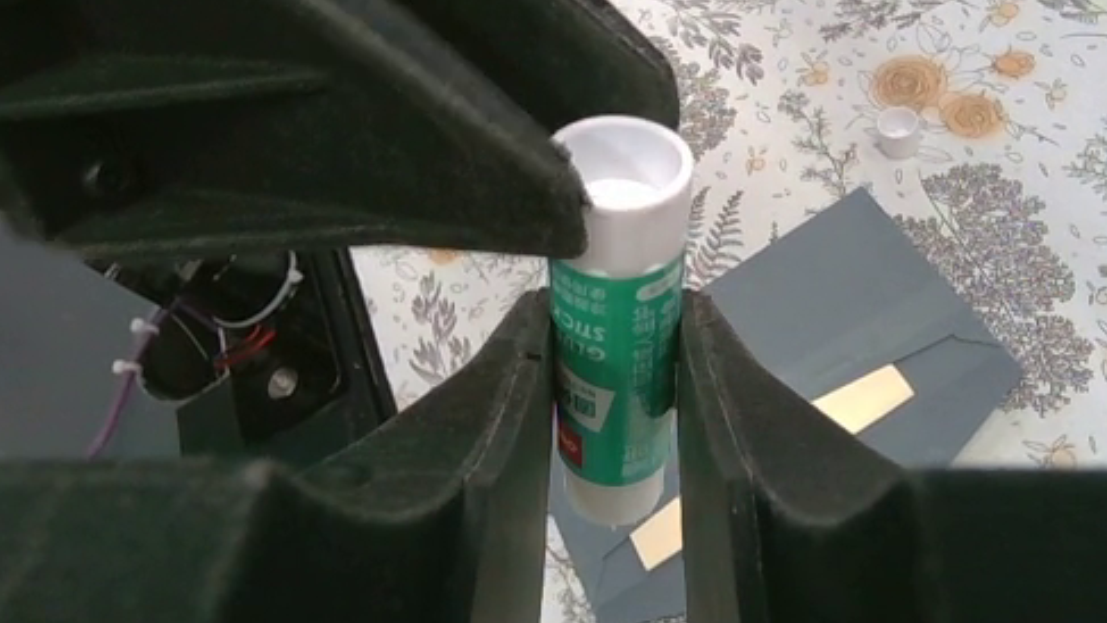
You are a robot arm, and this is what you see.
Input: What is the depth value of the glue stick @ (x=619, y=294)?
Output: 12 centimetres.
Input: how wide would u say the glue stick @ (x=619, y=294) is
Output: About 2 centimetres.
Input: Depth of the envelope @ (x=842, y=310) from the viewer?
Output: Its depth is about 44 centimetres.
